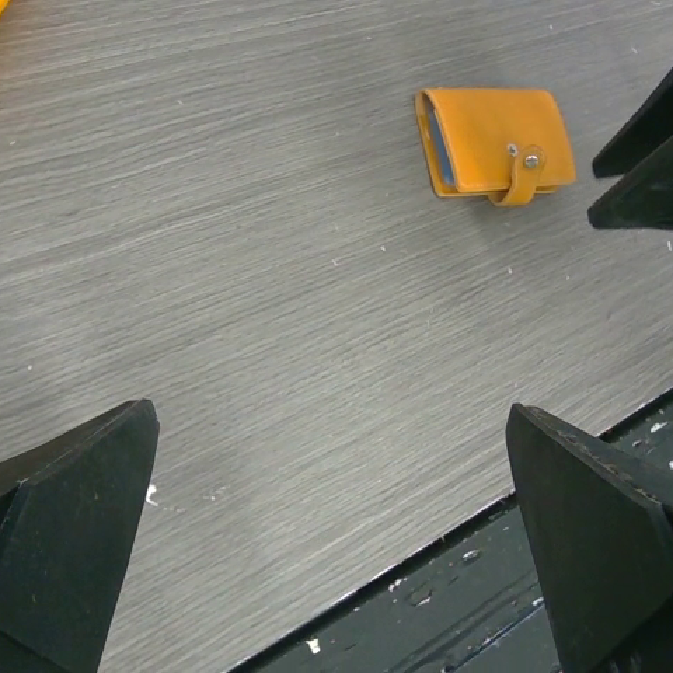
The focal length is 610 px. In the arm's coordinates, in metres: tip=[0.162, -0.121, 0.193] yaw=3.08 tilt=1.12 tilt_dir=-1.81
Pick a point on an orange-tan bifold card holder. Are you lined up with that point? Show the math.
Orange-tan bifold card holder: at (495, 133)
Spot straight below the gripper: (207, 444)
Offset right in the picture ≈ 0.175 m
Offset up in the picture ≈ 0.205 m
Picture right, in the arm's axes = (cos(yaw), sin(yaw)) = (cos(3.08), sin(3.08)) = (-0.998, 0.062)
Picture up, in the arm's axes = (-sin(yaw), cos(yaw)) = (-0.062, -0.998)
Move = offset right × picture right + offset up × picture up = 0.175 × (-0.998, 0.062) + 0.205 × (-0.062, -0.998) = (-0.187, -0.194) m
New position = tip + move = (0.162, -0.121) + (-0.187, -0.194) = (-0.025, -0.315) m
Distance to move = √((-0.187)² + (-0.194)²) = 0.269 m
Lined up (within 0.02 m)? 0.269 ≥ 0.02, so no
